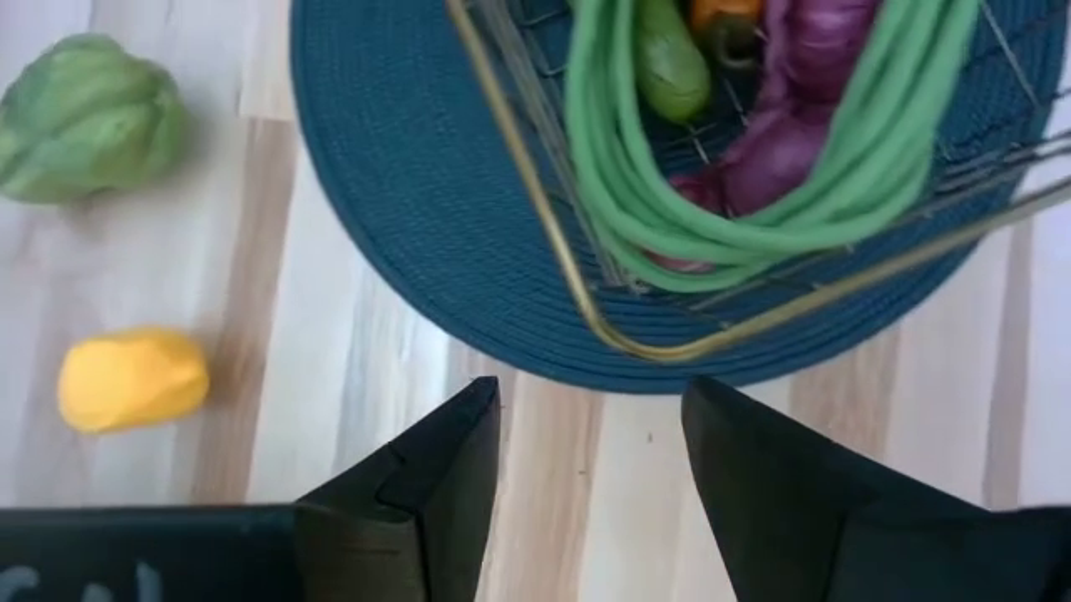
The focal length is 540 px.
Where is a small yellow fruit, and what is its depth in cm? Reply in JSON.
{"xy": [136, 370], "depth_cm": 24.4}
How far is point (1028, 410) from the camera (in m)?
0.25
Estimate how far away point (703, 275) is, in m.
0.19
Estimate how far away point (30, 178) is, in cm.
25.7
